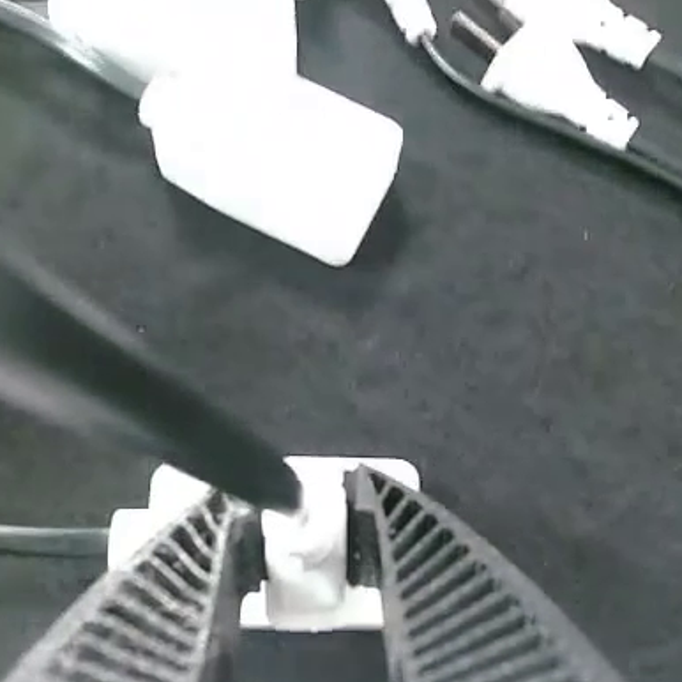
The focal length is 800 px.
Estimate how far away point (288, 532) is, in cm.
11.8
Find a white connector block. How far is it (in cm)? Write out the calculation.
Position in the image: (297, 161)
Edges: (147, 88), (381, 202)
Apparent span = √((381 − 147)² + (202 − 88)²) = 260 px
True span ≈ 5.7 cm
Depth = focal length × true span / apparent span = 800 × 5.7 / 260 = 17.5 cm
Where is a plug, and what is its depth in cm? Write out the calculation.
Position in the image: (538, 69)
Edges: (528, 109), (565, 28)
Apparent span = √((565 − 528)² + (109 − 28)²) = 89 px
True span ≈ 2.4 cm
Depth = focal length × true span / apparent span = 800 × 2.4 / 89 = 21.6 cm
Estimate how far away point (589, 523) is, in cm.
16.9
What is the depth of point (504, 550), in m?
0.166
